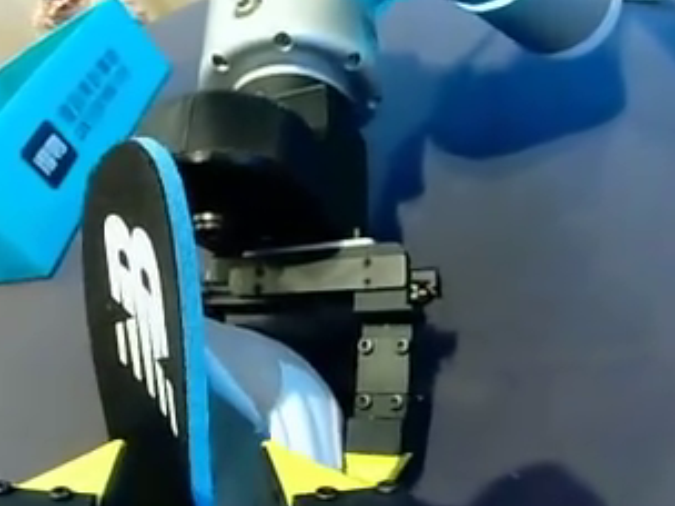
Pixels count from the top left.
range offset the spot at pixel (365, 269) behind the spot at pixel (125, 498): 8 cm
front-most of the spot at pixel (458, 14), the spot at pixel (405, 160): the spot at pixel (405, 160)
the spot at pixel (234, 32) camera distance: 20 cm
